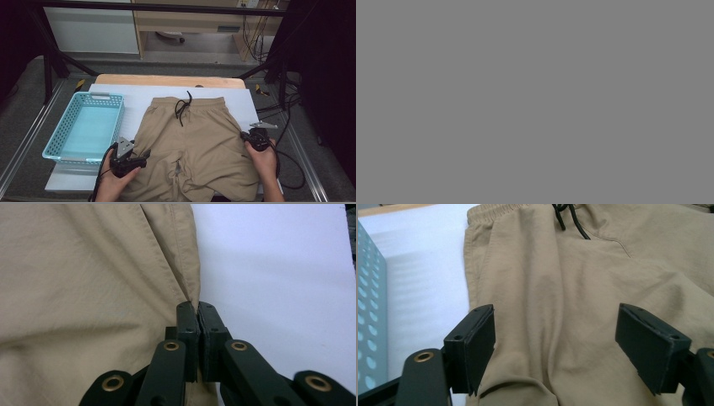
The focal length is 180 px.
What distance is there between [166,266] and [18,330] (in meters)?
0.105

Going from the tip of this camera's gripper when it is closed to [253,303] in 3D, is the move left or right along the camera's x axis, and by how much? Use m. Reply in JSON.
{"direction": "right", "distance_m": 0.043}

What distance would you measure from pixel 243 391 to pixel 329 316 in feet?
0.332

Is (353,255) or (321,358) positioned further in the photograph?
(353,255)

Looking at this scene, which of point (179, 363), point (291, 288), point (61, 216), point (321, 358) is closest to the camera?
point (179, 363)

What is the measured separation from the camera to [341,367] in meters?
0.102

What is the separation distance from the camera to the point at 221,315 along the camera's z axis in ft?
0.401

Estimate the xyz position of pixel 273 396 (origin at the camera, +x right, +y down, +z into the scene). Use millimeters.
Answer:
(25, 24, 47)

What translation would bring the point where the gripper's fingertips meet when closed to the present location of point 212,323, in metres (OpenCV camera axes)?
(0.007, 0.002, -0.029)

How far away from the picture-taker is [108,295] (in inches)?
5.30

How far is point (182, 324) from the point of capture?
82 millimetres

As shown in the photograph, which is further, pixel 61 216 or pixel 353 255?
pixel 61 216

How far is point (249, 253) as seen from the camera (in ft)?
0.476

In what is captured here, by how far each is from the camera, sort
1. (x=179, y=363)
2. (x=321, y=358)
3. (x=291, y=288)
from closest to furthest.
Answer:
(x=179, y=363) → (x=321, y=358) → (x=291, y=288)

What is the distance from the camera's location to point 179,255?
126 millimetres

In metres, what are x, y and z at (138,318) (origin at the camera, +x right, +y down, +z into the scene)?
(-0.026, 0.009, 0.122)

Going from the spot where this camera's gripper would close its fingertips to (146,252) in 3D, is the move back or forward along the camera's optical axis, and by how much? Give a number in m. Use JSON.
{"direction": "forward", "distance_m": 0.025}

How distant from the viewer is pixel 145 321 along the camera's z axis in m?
0.120

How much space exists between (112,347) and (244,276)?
4.12 inches

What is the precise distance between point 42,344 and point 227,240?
158 mm

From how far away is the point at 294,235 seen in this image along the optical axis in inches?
5.98

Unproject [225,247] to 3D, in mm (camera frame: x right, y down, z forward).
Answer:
(39, -47, 150)

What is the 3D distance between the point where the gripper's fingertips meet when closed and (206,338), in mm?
36

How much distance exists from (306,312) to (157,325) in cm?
9.8

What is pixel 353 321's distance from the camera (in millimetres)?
114
